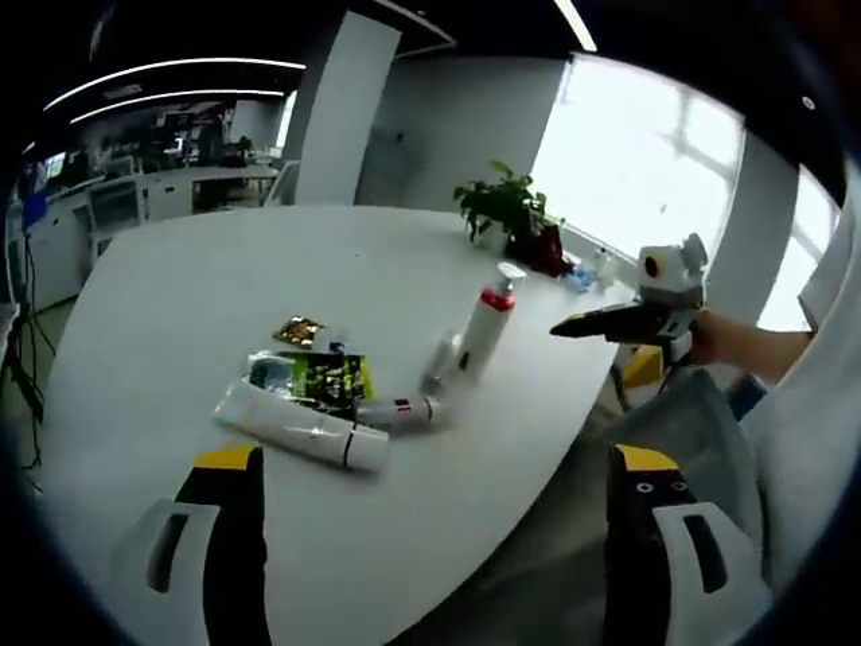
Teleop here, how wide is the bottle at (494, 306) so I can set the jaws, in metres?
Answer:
0.043
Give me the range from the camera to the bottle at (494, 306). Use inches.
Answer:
13.4
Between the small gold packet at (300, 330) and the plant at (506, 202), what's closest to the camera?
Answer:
small gold packet
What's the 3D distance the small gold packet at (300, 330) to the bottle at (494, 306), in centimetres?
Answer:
27.5
